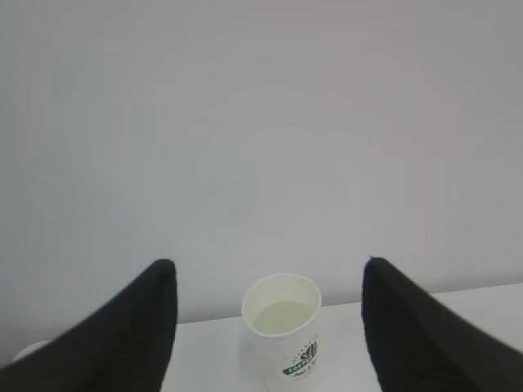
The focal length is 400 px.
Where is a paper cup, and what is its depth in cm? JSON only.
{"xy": [288, 353], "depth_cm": 39.0}
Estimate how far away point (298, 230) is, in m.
0.535
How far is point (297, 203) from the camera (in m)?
0.513
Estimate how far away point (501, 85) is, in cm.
44.5
